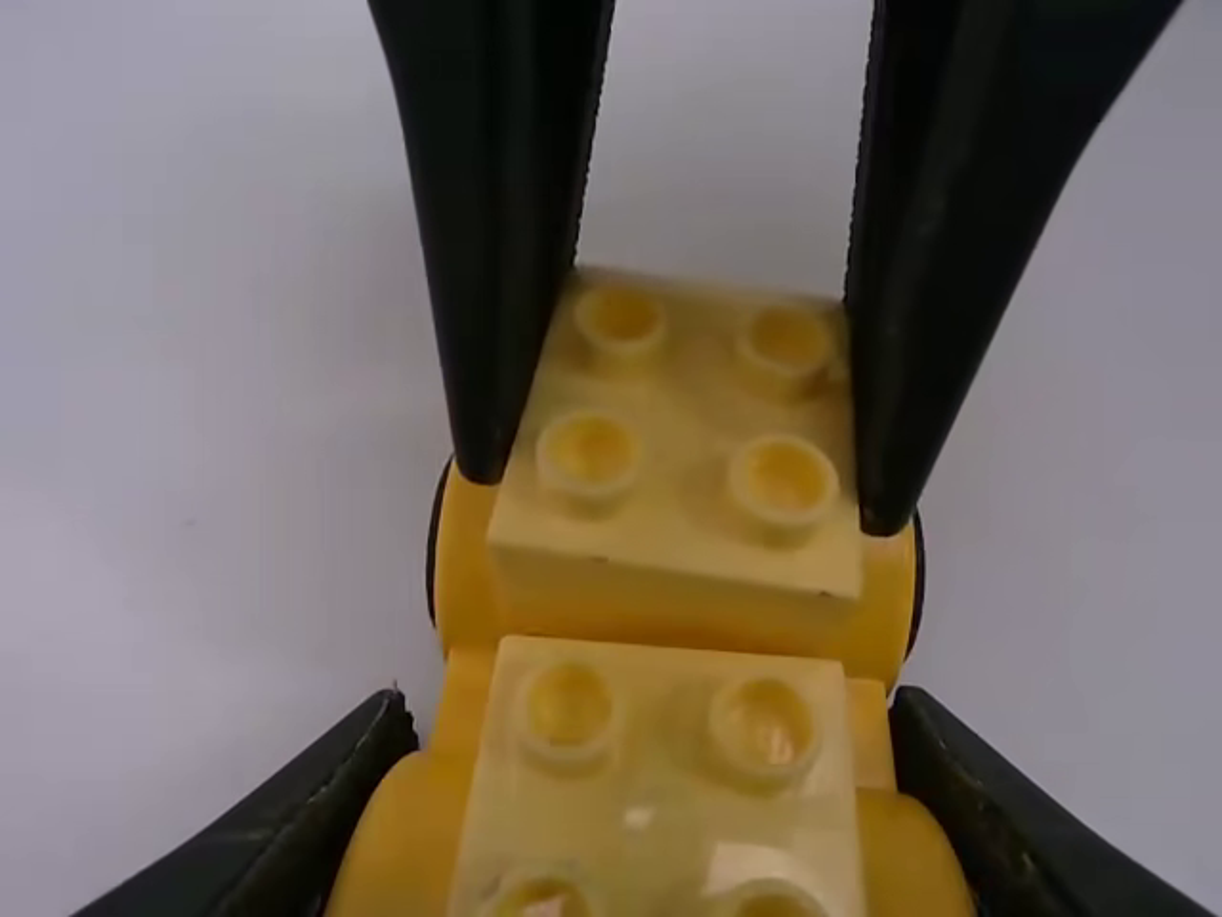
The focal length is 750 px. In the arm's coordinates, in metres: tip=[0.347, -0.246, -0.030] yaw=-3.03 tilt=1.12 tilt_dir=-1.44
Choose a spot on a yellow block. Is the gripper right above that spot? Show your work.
Yellow block: pixel (652, 782)
Where the gripper would land: (631, 736)
Offset right in the picture: about 0.003 m
Offset up in the picture: about -0.015 m
Picture right, in the arm's axes = (cos(yaw), sin(yaw)) = (cos(-3.03), sin(-3.03)) = (-0.994, -0.111)
Picture up, in the arm's axes = (-sin(yaw), cos(yaw)) = (0.111, -0.994)
Move = offset right * picture right + offset up * picture up = 0.003 * (-0.994, -0.111) + (-0.015) * (0.111, -0.994) = (-0.005, 0.015) m
Target = tip + move = (0.347, -0.246) + (-0.005, 0.015) = (0.342, -0.231) m
Distance to move = sqrt((-0.005)^2 + 0.015^2) = 0.016 m
Lined up (within 0.02 m)? 0.016 < 0.02, so yes
